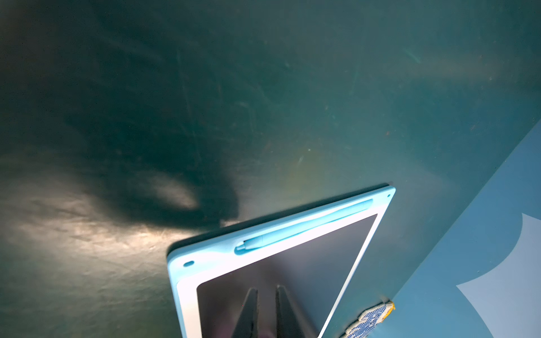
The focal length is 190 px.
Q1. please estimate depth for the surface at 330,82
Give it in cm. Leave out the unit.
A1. 8.9

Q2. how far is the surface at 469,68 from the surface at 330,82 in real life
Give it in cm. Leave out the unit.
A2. 14.3

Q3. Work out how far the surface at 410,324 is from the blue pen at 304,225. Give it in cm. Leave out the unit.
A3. 59.9

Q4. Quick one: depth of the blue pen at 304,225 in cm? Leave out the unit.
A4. 12.8

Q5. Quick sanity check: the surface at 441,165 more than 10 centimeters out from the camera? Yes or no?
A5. Yes

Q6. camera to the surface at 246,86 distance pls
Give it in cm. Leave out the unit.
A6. 7.1

